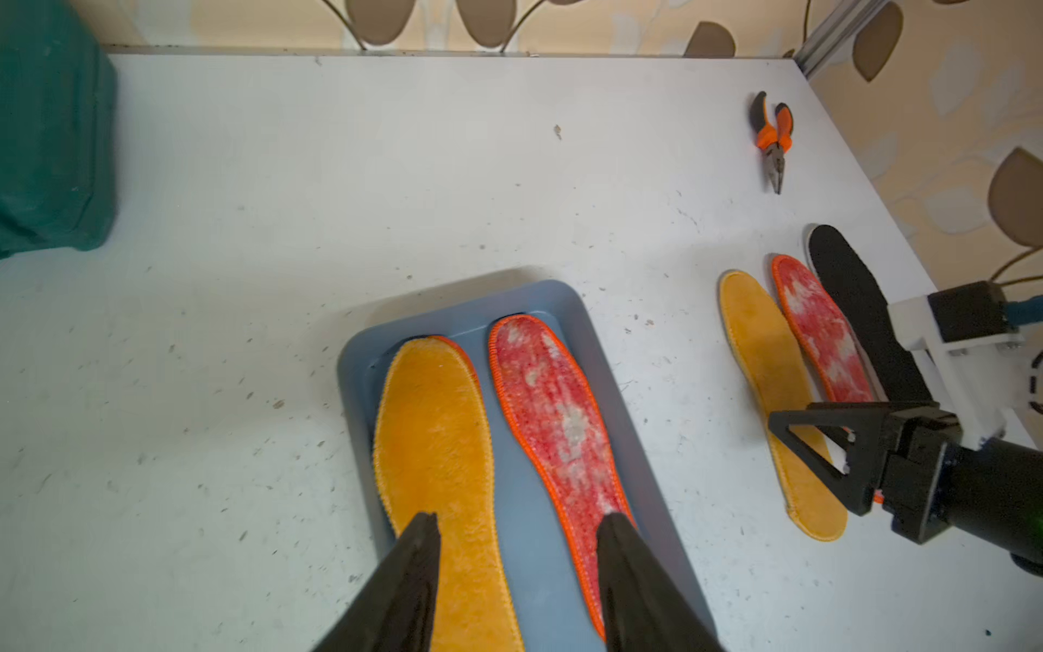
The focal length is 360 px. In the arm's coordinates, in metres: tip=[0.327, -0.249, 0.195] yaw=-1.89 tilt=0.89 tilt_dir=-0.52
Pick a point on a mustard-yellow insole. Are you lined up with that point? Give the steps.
Mustard-yellow insole: at (766, 347)
Going straight down, the gripper lands at: (461, 504)
Error right in the picture ≈ 0.289 m
Error up in the picture ≈ 0.128 m
Picture right, in the arm's axes = (cos(yaw), sin(yaw)) = (cos(-1.89), sin(-1.89)) = (-0.314, -0.949)
Picture up, in the arm's axes = (-sin(yaw), cos(yaw)) = (0.949, -0.314)
Move = error right · picture right + error up · picture up = 0.289 · (-0.314, -0.949) + 0.128 · (0.949, -0.314) = (0.031, -0.314) m
Target = tip + move = (0.327, -0.249) + (0.031, -0.314) = (0.358, -0.563) m
Length of the move = √(0.031² + (-0.314)²) = 0.316 m
Lined up (within 0.02 m)? 0.316 ≥ 0.02, so no
